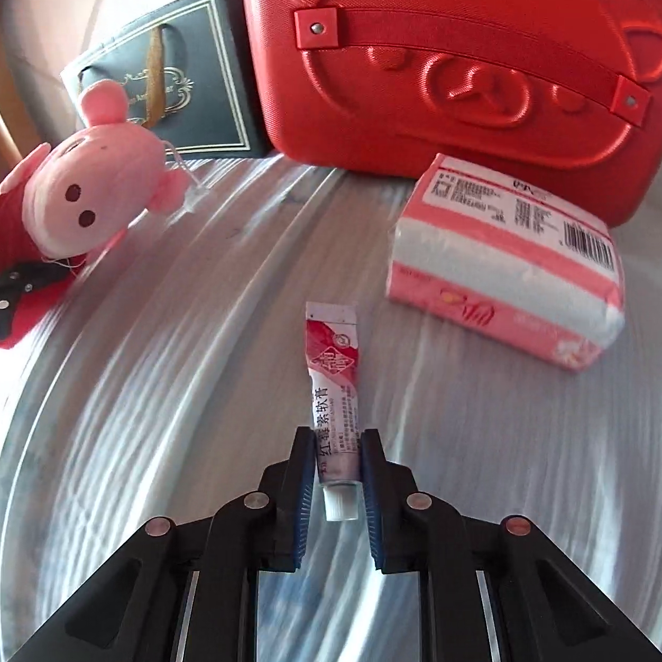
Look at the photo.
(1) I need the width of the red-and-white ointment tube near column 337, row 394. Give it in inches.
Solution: About 0.7 inches.
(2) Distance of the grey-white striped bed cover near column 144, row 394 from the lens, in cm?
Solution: About 15.9 centimeters.
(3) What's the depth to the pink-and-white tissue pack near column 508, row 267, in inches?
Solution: About 5.2 inches.
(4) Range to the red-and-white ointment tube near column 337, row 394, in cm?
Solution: About 13.4 centimeters.
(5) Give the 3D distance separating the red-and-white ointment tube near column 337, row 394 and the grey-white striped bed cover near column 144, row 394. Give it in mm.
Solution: About 112 millimeters.
